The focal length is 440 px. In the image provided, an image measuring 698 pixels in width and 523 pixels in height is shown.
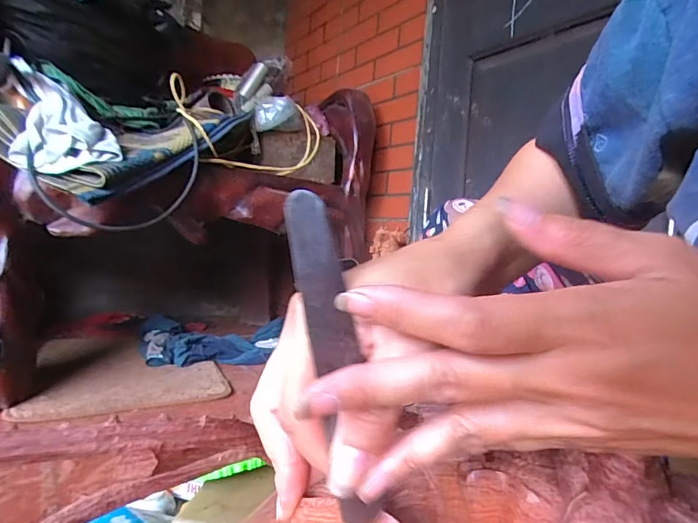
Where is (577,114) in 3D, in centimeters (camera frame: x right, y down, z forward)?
(14.4, -9.3, 26.6)

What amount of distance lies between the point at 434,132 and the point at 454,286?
0.984 meters

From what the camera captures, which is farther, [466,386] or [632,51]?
[632,51]

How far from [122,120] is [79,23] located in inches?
7.27

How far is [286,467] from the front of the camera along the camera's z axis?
18.7 cm

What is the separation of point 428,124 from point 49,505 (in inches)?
39.55

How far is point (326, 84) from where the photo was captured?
1443 mm

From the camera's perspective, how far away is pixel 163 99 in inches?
41.46

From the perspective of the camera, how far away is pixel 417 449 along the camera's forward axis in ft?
0.551

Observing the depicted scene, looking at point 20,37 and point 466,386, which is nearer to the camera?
point 466,386

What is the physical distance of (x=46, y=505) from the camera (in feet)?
1.822

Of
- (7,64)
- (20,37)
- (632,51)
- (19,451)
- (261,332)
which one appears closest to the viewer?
(19,451)

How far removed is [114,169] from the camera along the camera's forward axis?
69.7cm

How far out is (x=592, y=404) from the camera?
141 mm

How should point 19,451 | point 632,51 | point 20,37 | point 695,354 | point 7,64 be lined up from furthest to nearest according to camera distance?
point 20,37, point 7,64, point 632,51, point 19,451, point 695,354

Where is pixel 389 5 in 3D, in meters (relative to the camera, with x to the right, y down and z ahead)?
(0.112, -0.693, 1.181)

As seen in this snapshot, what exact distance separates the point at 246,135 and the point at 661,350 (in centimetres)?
101.8

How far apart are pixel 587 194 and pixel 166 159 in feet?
2.289

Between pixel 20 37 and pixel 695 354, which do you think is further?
pixel 20 37

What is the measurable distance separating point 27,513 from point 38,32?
2.659 ft

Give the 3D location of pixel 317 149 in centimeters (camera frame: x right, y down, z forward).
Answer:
(-7.8, -28.6, 112.7)

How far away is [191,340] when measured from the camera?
112.9 centimetres

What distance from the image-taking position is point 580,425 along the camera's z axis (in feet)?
0.482
